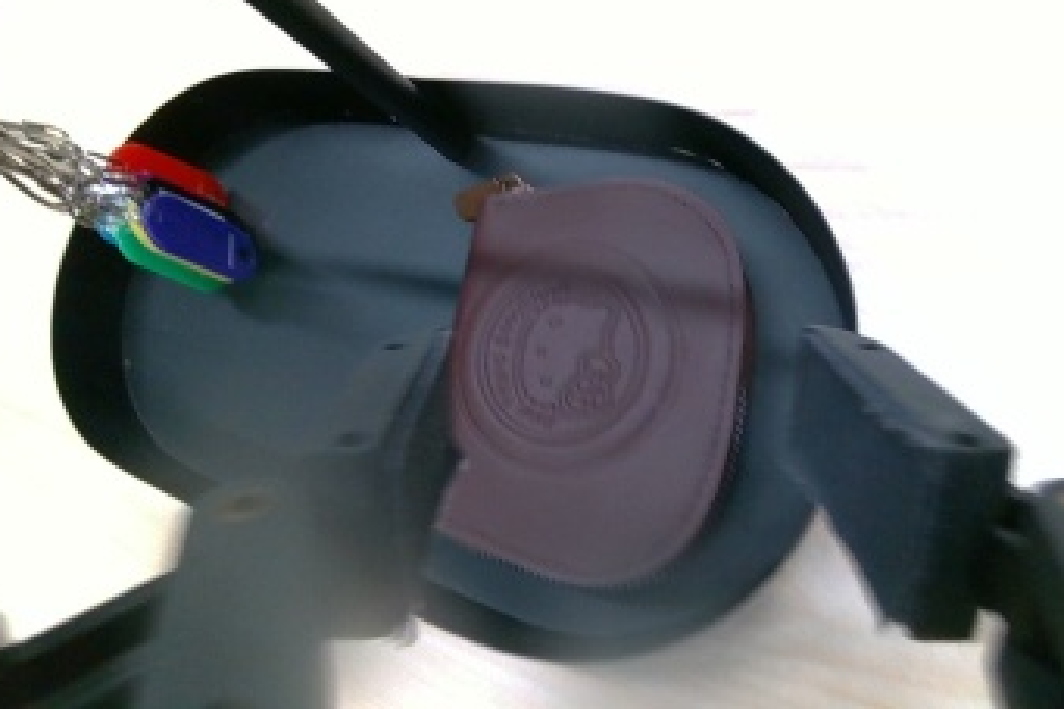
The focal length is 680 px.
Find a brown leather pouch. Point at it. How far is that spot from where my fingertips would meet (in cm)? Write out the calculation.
Where the fingertips would meet: at (617, 373), depth ≈ 11.2 cm
Brown leather pouch: at (600, 348), depth ≈ 17.7 cm
Ahead = object depth - fingertip depth = 17.7 - 11.2 = 6.5 cm
Right of the fingertips ≈ 0.1 cm
Down from the fingertips ≈ -0.3 cm
Straight-line distance = √(ahead² + right² + down²) = √(6.5² + 0.1² + (-0.3)²) = 6.5 cm
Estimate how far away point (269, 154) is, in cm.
28.0
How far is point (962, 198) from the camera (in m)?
0.181
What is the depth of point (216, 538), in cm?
6.2
